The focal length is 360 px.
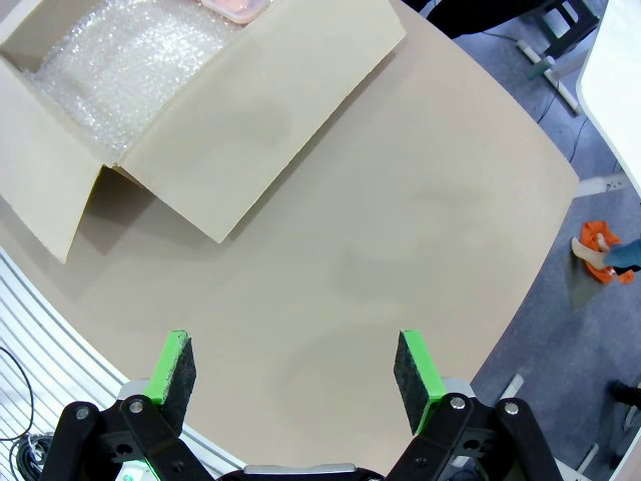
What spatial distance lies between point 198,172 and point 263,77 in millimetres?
108

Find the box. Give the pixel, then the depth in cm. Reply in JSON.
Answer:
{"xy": [269, 109], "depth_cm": 32.9}

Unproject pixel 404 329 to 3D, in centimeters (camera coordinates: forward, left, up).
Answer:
(40.9, -9.6, -9.5)

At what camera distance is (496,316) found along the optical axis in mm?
431

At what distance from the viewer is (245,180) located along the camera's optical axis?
34.3cm

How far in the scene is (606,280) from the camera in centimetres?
148.1

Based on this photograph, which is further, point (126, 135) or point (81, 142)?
point (126, 135)

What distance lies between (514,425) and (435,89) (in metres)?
0.436

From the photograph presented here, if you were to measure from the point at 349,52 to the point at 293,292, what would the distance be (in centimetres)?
26.8

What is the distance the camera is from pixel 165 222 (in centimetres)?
36.7

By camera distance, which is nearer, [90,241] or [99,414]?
[99,414]

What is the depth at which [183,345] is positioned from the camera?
4.84 inches

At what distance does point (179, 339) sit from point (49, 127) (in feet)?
0.894

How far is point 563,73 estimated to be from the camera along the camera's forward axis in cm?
143.7

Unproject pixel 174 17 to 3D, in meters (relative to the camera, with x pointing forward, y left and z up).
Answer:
(0.363, 0.183, 0.287)

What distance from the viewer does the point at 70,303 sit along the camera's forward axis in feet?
1.132

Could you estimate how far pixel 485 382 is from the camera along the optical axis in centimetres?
137.2

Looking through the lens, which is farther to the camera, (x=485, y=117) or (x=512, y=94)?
(x=512, y=94)
